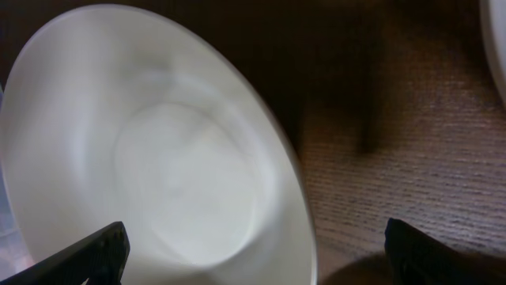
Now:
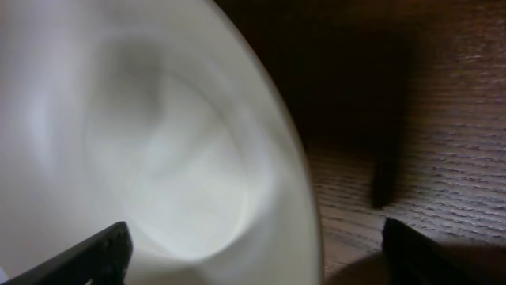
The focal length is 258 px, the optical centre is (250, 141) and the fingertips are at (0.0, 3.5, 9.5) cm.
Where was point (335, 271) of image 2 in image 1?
[329, 274]
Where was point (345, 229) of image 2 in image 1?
[336, 238]
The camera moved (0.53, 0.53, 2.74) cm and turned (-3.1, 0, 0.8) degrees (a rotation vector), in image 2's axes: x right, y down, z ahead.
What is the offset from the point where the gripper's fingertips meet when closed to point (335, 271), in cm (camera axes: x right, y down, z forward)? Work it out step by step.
Same point in image 1: (329, 274)
Lens distortion: small
Without the rotation = (329, 274) rotated by (3.1, 0, -0.8) degrees = (329, 256)
Disparity in y = 256 - 271 = -15 px
Pixels from centre = 256 - 141 = 115 px
Depth = (focal length * move down - pixels from centre * move ahead) / disparity = (258 * 0.53 - 115 * 2.74) / (-15) = (136.74 - 315.1) / (-15) = -178.36 / (-15) = 11.9 cm
Right of the camera = (x - centre x) * depth / focal length = (335 - 250) * 11.9 / 258 = 3.9 cm
Down from the camera = (y - centre y) * depth / focal length = (271 - 141) * 11.9 / 258 = 6.0 cm
Offset = (right, down, depth) - fingertips = (3.9, 6.0, 11.9) - (0.0, 3.5, 9.5) = (3.9, 2.5, 2.4) cm
Is that point where the fingertips would close? no
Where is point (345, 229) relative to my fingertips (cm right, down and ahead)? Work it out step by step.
Same point in image 1: (336, 238)
Lens distortion: small
Without the rotation = (336, 238) rotated by (3.1, 0, -0.8) degrees = (336, 221)
Disparity in x = 336 - 345 = -9 px, too small to triangulate
Estimated depth: about 11.6 cm
Right of the camera = (x - centre x) * depth / focal length = (345 - 250) * 11.6 / 258 = 4.3 cm
Down from the camera = (y - centre y) * depth / focal length = (229 - 141) * 11.6 / 258 = 4.0 cm
Offset = (right, down, depth) - fingertips = (4.3, 4.0, 11.6) - (0.0, 3.5, 9.5) = (4.3, 0.5, 2.1) cm
Is that point where the fingertips would close? no
